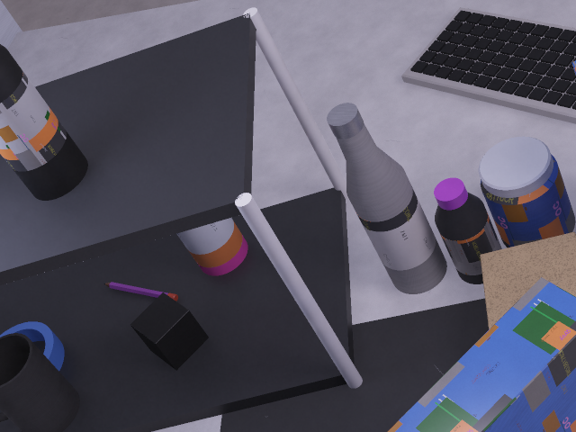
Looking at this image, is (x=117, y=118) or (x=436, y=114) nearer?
(x=117, y=118)

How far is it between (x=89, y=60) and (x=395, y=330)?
0.795 metres

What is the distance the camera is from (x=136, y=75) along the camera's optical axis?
1145 mm

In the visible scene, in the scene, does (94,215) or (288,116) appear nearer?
(94,215)

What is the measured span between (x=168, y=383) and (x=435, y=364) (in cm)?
28.7

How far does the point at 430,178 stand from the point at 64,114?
1.346 feet

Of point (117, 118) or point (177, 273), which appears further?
point (177, 273)

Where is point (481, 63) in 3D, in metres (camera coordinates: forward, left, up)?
(1.354, -0.229, 0.180)

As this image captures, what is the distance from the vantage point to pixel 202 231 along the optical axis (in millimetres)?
1238

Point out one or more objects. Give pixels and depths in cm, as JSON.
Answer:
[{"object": "cube", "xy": [169, 330], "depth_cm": 118.9}]

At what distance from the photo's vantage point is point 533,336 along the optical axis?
0.732 m

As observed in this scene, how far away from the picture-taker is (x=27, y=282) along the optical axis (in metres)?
1.414

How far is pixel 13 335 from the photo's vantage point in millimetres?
1203

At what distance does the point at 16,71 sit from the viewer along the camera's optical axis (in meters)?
0.989

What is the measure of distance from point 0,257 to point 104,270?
0.344m

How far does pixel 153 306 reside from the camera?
1.221m

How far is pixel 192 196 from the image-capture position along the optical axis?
982 mm

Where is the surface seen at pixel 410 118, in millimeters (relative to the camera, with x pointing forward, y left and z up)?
(1364, -146, 116)
